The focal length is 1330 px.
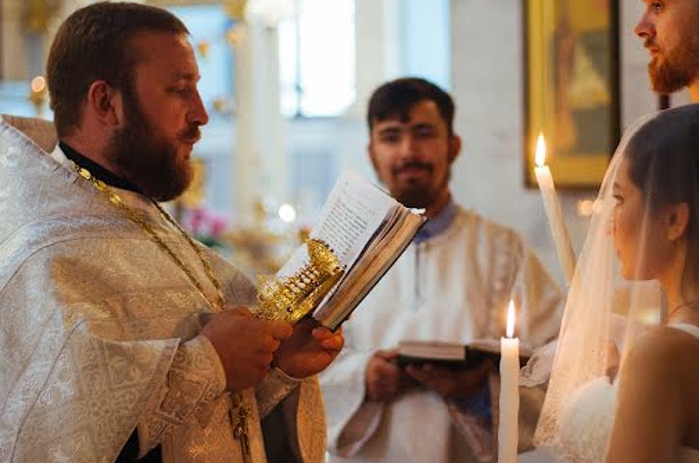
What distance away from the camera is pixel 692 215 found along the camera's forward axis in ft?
6.62

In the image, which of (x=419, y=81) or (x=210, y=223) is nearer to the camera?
(x=419, y=81)

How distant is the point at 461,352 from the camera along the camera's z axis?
3513 millimetres

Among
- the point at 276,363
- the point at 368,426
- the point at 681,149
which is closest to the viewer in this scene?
the point at 681,149

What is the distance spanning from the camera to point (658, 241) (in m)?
2.03

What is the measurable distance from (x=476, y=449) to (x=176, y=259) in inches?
55.5

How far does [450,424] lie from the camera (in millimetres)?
3904

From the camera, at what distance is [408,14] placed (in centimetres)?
1110

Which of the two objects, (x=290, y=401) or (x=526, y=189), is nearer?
(x=290, y=401)

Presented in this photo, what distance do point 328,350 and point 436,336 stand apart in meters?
1.50

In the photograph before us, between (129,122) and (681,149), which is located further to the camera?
(129,122)

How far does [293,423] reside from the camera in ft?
9.34

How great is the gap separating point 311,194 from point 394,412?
27.3 ft

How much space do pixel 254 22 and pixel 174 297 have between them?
9.21 meters

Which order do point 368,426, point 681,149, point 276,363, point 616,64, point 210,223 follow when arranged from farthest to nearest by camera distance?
point 210,223
point 616,64
point 368,426
point 276,363
point 681,149

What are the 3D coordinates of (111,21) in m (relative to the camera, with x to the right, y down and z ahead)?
(-0.48, -0.42, 2.67)

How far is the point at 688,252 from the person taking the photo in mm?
2040

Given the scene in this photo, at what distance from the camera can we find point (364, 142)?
11598 mm

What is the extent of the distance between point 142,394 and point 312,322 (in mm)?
421

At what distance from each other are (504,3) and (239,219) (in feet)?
18.3

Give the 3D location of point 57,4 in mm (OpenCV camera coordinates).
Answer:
(-2446, -1901, 11189)

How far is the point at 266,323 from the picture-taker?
97.4 inches

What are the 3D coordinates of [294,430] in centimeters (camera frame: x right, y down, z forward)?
(-12, 43, 285)
